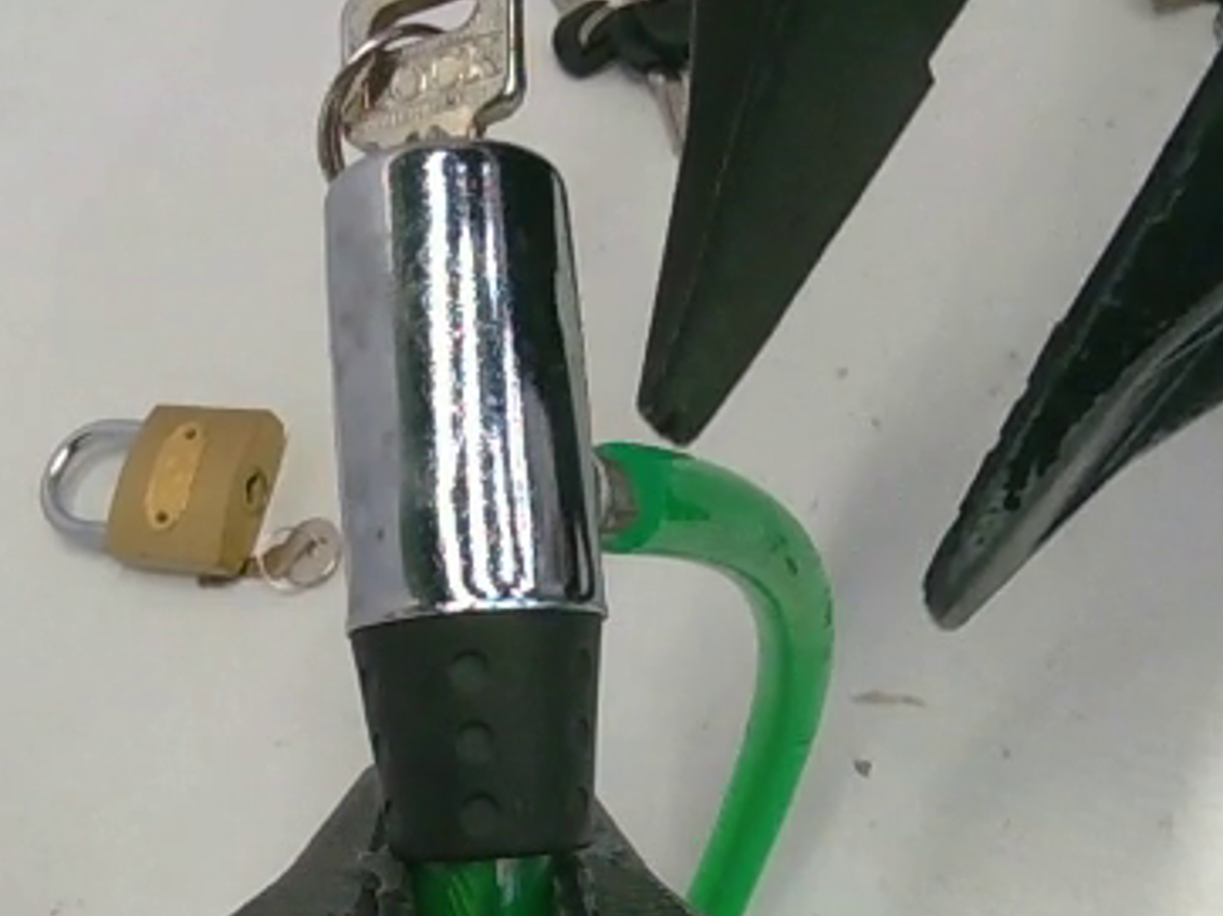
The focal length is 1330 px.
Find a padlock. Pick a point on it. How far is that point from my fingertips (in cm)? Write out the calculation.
Where the fingertips would meet: at (485, 803), depth ≈ 14.9 cm
Padlock: at (201, 468), depth ≈ 36.4 cm
Forward = object depth - fingertip depth = 36.4 - 14.9 = 21.5 cm
Right of the fingertips ≈ -7.8 cm
Down from the fingertips ≈ -6.6 cm
Distance = √(forward² + right² + down²) = √(21.5² + (-7.8)² + (-6.6)²) = 23.8 cm
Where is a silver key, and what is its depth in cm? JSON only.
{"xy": [457, 79], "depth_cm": 11.7}
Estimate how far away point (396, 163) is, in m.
0.108
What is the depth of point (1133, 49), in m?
0.333
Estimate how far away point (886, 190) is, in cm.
34.2
